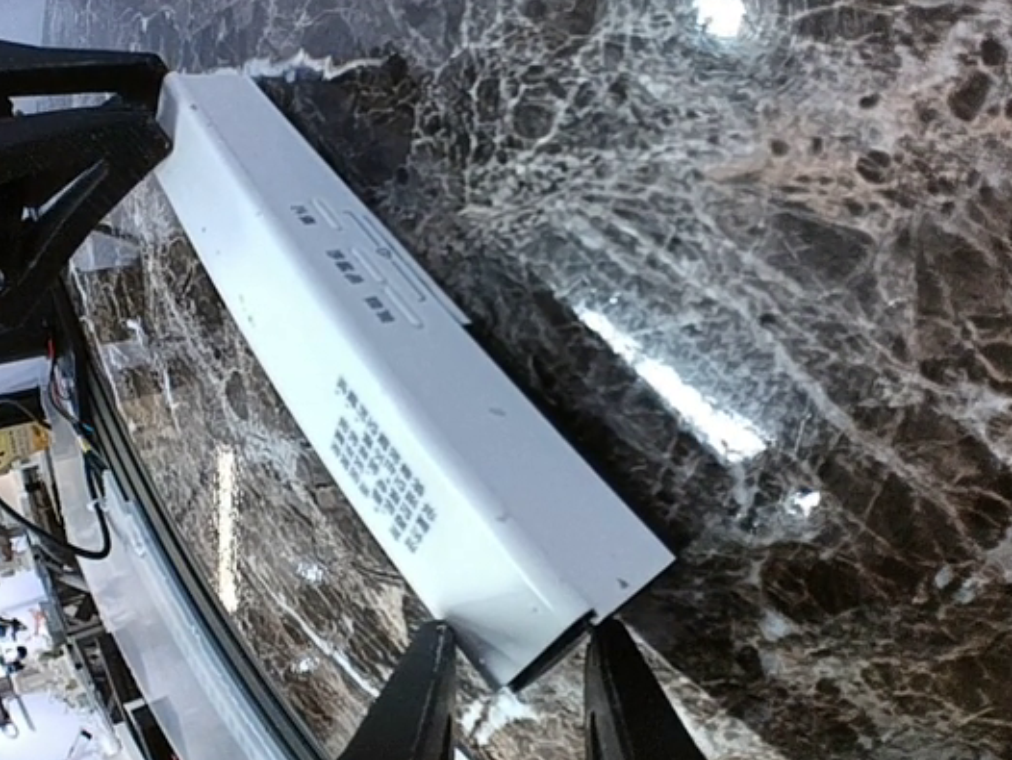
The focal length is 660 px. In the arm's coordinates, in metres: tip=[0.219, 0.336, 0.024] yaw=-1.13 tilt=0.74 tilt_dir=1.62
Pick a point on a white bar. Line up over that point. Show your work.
White bar: at (505, 532)
Spot straight below the gripper: (525, 647)
Offset right in the image ~ 0.003 m
Offset up in the image ~ 0.026 m
Image right, in the arm's axes = (cos(yaw), sin(yaw)) = (cos(-1.13), sin(-1.13)) = (0.427, -0.904)
Image up, in the arm's axes = (-sin(yaw), cos(yaw)) = (0.904, 0.427)
Move = offset right * image right + offset up * image up = 0.003 * (0.427, -0.904) + 0.026 * (0.904, 0.427) = (0.025, 0.008) m
Goal = tip + move = (0.219, 0.336) + (0.025, 0.008) = (0.244, 0.344) m
Length of the move = sqrt(0.025**2 + 0.008**2) = 0.026 m
Lined up before the move (within 0.02 m)? 0.026 >= 0.02, so no
